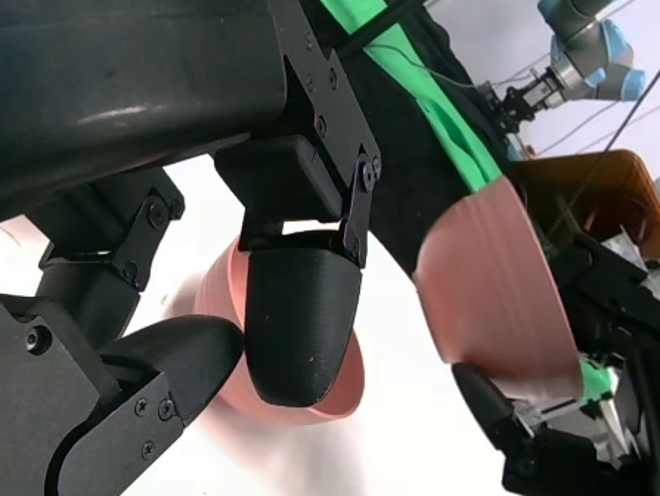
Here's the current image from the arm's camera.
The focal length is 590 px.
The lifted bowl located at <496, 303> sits 10.5 in from the camera.
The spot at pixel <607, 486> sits 10.1 in from the camera.
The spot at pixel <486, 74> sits 73.1 in from the camera.
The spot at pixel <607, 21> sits 48.2 in from the camera.
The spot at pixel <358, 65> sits 32.6 in from the camera.
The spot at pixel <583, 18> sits 46.6 in from the camera.
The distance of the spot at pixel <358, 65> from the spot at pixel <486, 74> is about 45.5 in.
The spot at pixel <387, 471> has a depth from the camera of 16.9 in.
